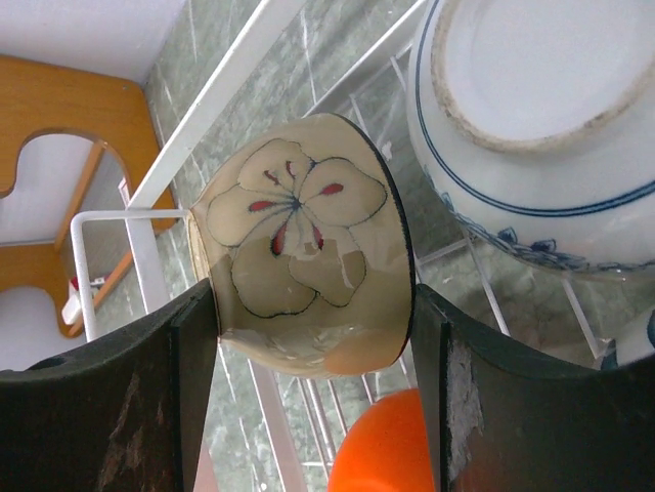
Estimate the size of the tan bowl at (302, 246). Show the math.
Physical size ≈ 8.7 cm
Edge pixels: (277, 128), (336, 375)
Apparent size = √((336 - 277)² + (375 - 128)²) = 254 px
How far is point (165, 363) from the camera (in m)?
0.087
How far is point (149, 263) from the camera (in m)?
0.229
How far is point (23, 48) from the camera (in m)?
0.375
